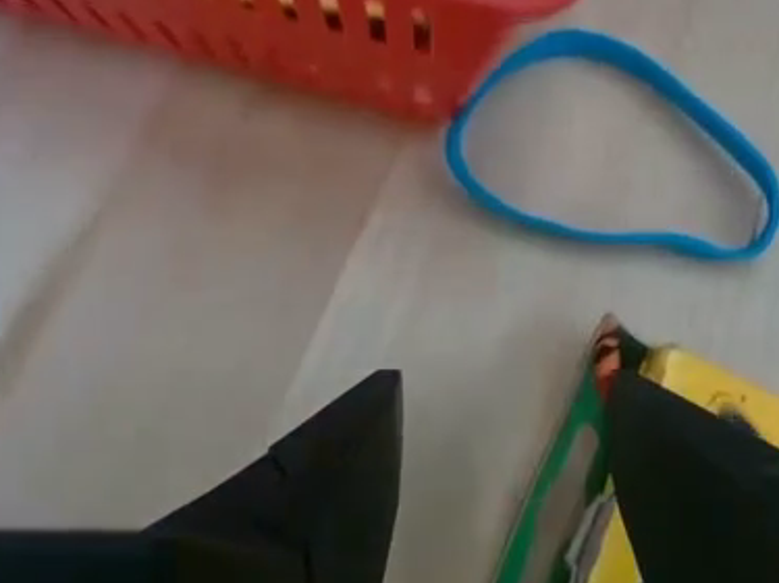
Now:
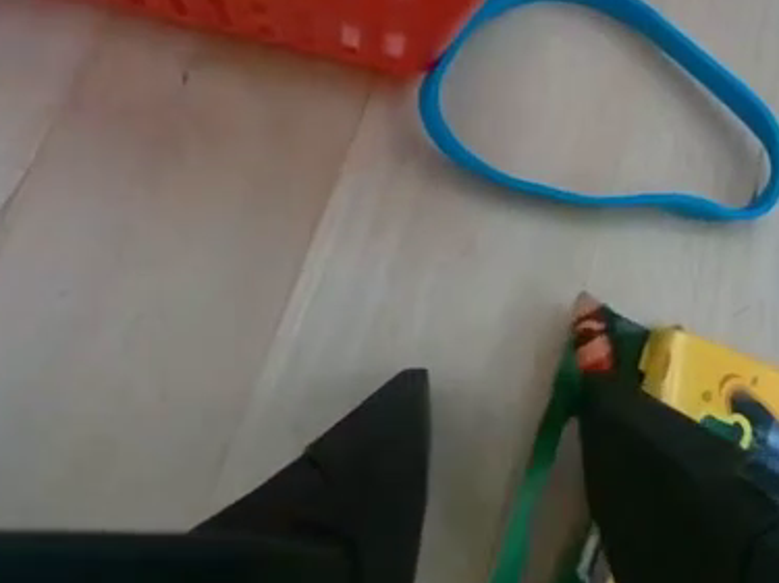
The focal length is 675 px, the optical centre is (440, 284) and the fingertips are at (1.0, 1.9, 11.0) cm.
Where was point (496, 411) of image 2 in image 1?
[505, 418]
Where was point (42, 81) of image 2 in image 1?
[126, 118]
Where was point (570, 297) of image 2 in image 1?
[590, 318]
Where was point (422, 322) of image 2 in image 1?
[439, 339]
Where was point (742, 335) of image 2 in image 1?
[736, 360]
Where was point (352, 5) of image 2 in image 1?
[384, 64]
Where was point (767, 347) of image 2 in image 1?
[759, 372]
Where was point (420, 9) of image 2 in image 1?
[441, 69]
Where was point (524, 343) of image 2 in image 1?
[535, 358]
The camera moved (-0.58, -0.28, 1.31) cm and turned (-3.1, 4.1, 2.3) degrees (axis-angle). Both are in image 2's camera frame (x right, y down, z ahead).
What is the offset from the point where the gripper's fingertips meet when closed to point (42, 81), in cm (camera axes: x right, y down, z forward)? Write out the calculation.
In image 1: (126, 118)
Lens distortion: small
Corrected for the turn = (126, 118) rotated by (3.1, -4.1, -2.3) degrees = (52, 86)
Parallax in x = 52 - 42 = 10 px
Pixels from centre = 52 - 440 = -388 px
Depth = (focal length * move right - pixels from centre * move ahead) / parallax = (675 * (-0.58) - (-388) * 1.31) / 10 = (-391.5 - (-508.28)) / 10 = 116.78 / 10 = 11.7 cm
Right of the camera = (x - centre x) * depth / focal length = (42 - 440) * 11.7 / 675 = -6.9 cm
Down from the camera = (y - centre y) * depth / focal length = (81 - 284) * 11.7 / 675 = -3.5 cm
Offset = (right, down, depth) - fingertips = (-6.9, -3.5, 11.7) - (1.0, 1.9, 11.0) = (-7.9, -5.4, 0.7) cm
Between the fingers? no
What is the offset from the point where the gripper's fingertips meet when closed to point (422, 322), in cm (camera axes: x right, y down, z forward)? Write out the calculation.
In image 1: (439, 339)
Lens distortion: small
Corrected for the turn = (439, 339) rotated by (3.1, -4.1, -2.3) degrees = (392, 303)
Parallax in x = 392 - 422 = -30 px
Pixels from centre = 392 - 440 = -48 px
Depth = (focal length * move right - pixels from centre * move ahead) / parallax = (675 * (-0.58) - (-48) * 1.31) / (-30) = (-391.5 - (-62.88)) / (-30) = -328.62 / (-30) = 11.0 cm
Right of the camera = (x - centre x) * depth / focal length = (422 - 440) * 11.0 / 675 = -0.3 cm
Down from the camera = (y - centre y) * depth / focal length = (322 - 284) * 11.0 / 675 = 0.6 cm
Offset = (right, down, depth) - fingertips = (-0.3, 0.6, 11.0) - (1.0, 1.9, 11.0) = (-1.3, -1.3, 0.0) cm
Between the fingers? maybe
